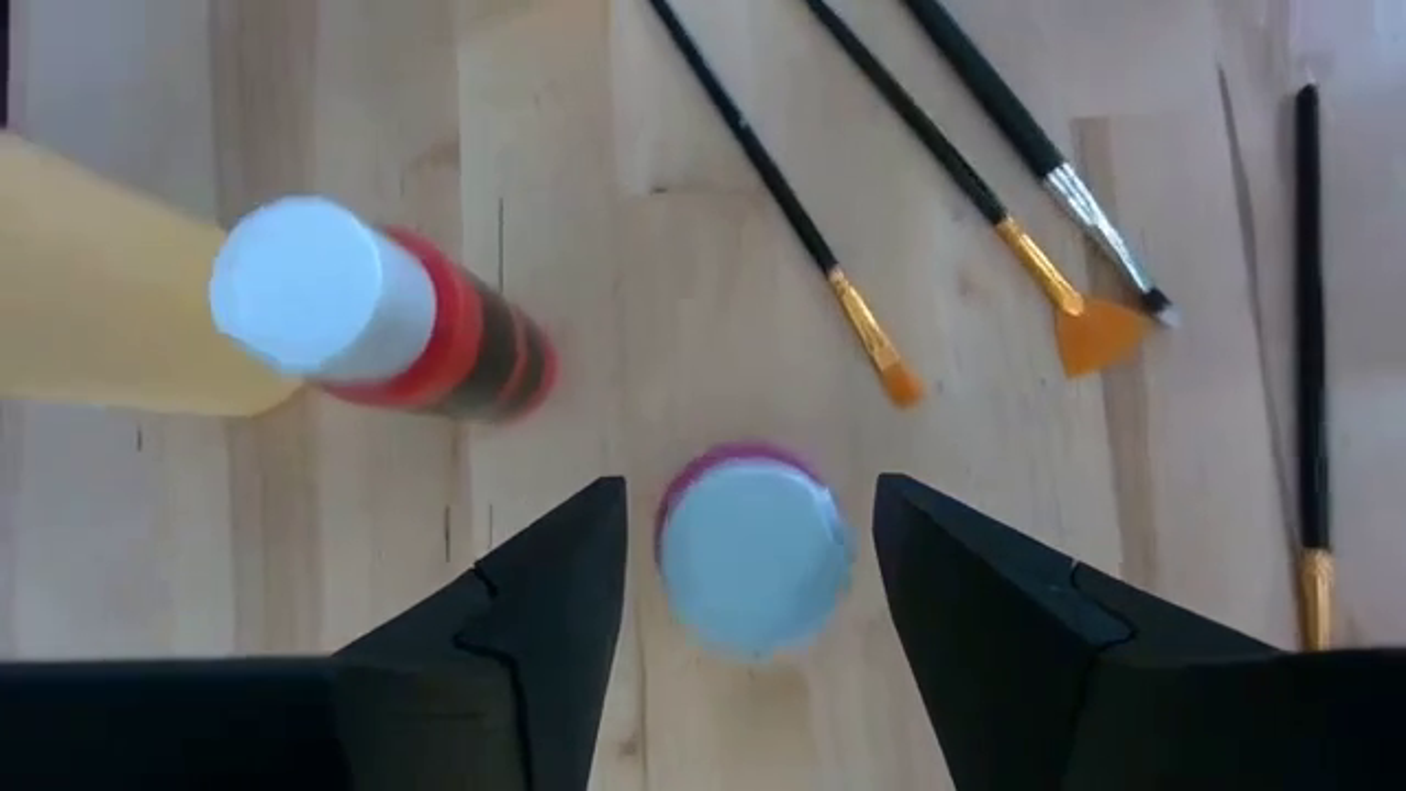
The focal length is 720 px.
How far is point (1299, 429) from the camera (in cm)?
19.3
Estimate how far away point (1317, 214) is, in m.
0.197
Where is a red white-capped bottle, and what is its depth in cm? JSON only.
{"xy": [361, 308], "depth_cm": 10.7}
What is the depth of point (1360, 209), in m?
0.197
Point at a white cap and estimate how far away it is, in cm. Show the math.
Pixel: (750, 548)
Edges: (705, 640), (803, 471)
Apparent span = √((803 − 705)² + (640 − 471)²) = 195 px
Real span ≈ 2.7 cm
Distance = focal length × real span / apparent span = 720 × 2.7 / 195 = 10.0 cm
